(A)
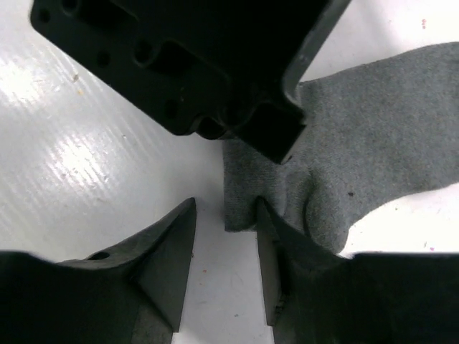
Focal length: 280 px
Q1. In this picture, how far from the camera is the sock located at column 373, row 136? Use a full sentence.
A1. The sock located at column 373, row 136 is at a depth of 16.3 cm.

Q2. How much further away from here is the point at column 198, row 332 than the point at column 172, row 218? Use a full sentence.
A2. Depth-wise, the point at column 198, row 332 exceeds the point at column 172, row 218 by 4.8 cm.

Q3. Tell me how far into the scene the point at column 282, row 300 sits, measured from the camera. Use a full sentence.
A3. From the viewpoint of this photo, the point at column 282, row 300 is 6.0 cm away.

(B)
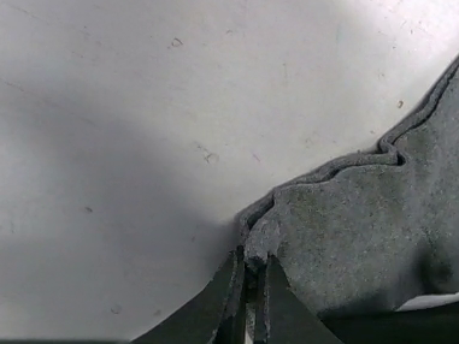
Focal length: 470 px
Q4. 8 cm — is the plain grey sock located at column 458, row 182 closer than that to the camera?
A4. no

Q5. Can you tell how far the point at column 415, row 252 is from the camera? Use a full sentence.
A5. The distance from the camera to the point at column 415, row 252 is 19.4 cm.

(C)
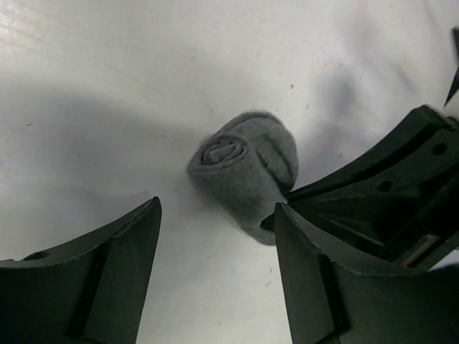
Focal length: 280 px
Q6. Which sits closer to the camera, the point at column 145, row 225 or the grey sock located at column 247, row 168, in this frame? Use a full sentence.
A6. Comparing how far the point at column 145, row 225 and the grey sock located at column 247, row 168 are from the camera, the nearer is the point at column 145, row 225.

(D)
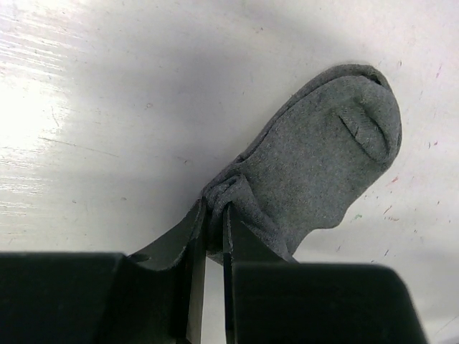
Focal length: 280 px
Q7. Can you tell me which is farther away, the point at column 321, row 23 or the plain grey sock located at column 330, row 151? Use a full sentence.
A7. Ranking the point at column 321, row 23 and the plain grey sock located at column 330, row 151 by depth, the farther comes out as the plain grey sock located at column 330, row 151.

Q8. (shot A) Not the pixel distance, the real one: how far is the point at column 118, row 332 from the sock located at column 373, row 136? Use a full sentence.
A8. The distance of the point at column 118, row 332 from the sock located at column 373, row 136 is about 15.7 cm.

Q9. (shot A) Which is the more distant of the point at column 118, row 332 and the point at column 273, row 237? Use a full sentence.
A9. Of the pair the point at column 118, row 332 and the point at column 273, row 237, the one farther out is the point at column 273, row 237.

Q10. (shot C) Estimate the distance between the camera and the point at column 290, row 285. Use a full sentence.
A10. The image puts the point at column 290, row 285 at a depth of 11.1 cm.

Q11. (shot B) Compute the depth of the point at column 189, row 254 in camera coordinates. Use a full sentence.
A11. The scene depth at the point at column 189, row 254 is 15.2 cm.

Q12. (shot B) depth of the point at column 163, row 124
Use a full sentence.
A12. The point at column 163, row 124 has a depth from the camera of 13.0 cm.

